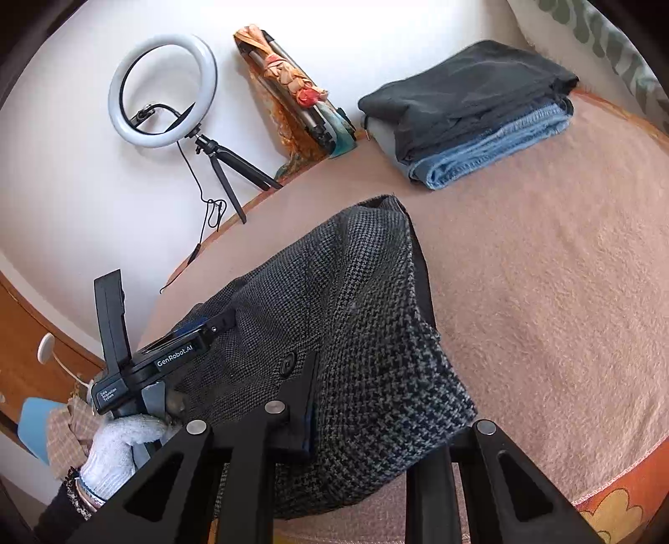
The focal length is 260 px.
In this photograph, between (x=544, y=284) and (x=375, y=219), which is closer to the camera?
(x=544, y=284)

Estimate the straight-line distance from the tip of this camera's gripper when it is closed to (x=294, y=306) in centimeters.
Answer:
6.8

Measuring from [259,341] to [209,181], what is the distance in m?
0.52

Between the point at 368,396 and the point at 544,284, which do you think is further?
the point at 544,284

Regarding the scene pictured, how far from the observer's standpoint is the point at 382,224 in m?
0.16

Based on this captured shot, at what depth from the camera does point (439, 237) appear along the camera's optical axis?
0.18 meters

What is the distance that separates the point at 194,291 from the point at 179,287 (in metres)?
0.15

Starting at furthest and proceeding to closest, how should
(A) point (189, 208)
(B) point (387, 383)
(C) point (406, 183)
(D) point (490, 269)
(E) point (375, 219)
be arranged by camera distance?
(A) point (189, 208), (C) point (406, 183), (E) point (375, 219), (D) point (490, 269), (B) point (387, 383)

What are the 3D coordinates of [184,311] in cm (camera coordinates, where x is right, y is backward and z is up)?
(-27.5, -40.7, -3.9)

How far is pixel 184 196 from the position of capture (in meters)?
0.55

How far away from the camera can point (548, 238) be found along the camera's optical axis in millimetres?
123

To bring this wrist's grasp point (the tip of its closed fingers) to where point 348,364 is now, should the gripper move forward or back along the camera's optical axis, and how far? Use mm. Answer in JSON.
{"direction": "back", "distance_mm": 39}

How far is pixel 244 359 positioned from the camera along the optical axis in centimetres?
19.1

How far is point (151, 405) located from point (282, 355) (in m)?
0.12

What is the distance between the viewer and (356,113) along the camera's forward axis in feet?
1.42

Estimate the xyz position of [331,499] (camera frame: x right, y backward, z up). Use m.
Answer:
(-0.002, -0.064, -0.068)

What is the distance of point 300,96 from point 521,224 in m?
0.37

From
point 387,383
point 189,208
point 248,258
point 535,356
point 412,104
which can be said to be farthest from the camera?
point 189,208

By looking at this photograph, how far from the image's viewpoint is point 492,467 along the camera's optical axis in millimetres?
48

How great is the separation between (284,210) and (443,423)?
374 millimetres

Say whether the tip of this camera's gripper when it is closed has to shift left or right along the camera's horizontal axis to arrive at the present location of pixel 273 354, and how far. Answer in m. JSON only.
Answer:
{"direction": "left", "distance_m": 0.047}

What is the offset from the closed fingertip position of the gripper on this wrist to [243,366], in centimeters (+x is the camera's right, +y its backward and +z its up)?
(-7.5, -5.9, -2.4)

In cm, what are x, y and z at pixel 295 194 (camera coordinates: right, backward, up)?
(-6.9, -39.9, 15.5)

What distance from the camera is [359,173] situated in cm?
31.5

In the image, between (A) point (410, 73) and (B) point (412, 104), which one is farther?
(A) point (410, 73)

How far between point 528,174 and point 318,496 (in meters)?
0.25

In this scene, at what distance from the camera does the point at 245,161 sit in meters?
0.44
